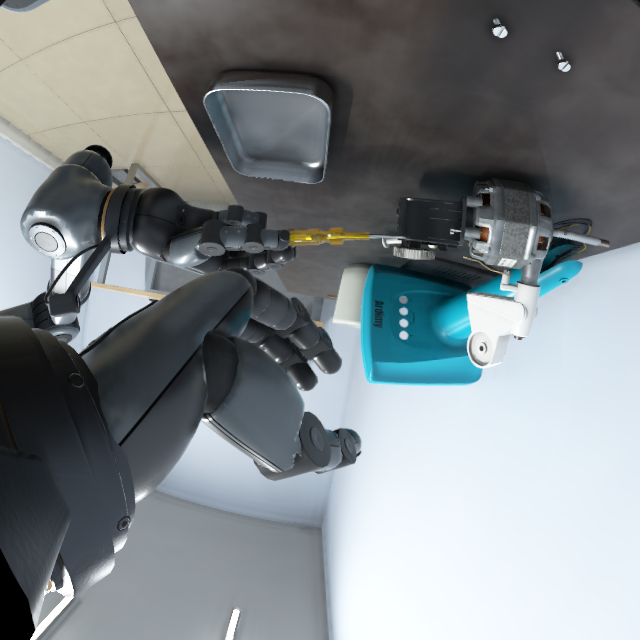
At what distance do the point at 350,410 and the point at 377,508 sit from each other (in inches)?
43.49

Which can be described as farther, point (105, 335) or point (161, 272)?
point (161, 272)

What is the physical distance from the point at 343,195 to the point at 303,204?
0.224ft

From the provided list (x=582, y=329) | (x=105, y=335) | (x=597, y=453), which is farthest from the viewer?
(x=582, y=329)

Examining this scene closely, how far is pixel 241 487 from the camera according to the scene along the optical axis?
229.2 cm

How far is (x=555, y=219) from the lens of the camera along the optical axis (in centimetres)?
26.0

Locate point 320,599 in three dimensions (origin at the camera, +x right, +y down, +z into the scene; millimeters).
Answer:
(3, 1776, 1407)

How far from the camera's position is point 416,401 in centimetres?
95.0

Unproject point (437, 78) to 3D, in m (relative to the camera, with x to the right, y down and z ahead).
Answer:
(0.072, -0.148, 0.140)

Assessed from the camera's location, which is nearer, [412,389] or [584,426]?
[584,426]

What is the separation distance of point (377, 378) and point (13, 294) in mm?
2401

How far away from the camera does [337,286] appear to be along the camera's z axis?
1.023 metres

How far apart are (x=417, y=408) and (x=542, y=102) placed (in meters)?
0.921

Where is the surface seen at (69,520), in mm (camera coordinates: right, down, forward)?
(-36, 29, 28)

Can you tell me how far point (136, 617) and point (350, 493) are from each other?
1.466 meters

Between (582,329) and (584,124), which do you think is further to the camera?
(582,329)

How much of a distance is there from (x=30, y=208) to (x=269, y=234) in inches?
8.58

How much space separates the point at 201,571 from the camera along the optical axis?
145.4 centimetres

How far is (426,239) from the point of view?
0.255 m

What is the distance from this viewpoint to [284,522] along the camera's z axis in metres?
2.289

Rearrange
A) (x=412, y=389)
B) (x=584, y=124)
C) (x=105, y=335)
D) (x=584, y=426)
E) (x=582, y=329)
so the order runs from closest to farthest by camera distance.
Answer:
(x=105, y=335) < (x=584, y=124) < (x=584, y=426) < (x=582, y=329) < (x=412, y=389)

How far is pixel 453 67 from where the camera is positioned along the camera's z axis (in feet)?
0.417

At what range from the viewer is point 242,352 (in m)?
0.088
